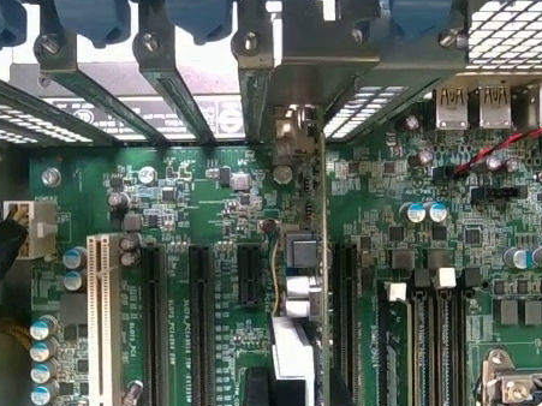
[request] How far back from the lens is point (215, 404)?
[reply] Close to 0.203 m.
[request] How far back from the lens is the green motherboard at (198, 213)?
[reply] Close to 0.205 m.
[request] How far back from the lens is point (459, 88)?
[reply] Close to 0.191 m.
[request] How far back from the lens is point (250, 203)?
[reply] Close to 0.206 m.
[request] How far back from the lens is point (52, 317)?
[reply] Close to 0.200 m.
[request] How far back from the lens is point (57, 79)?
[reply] Close to 0.102 m.
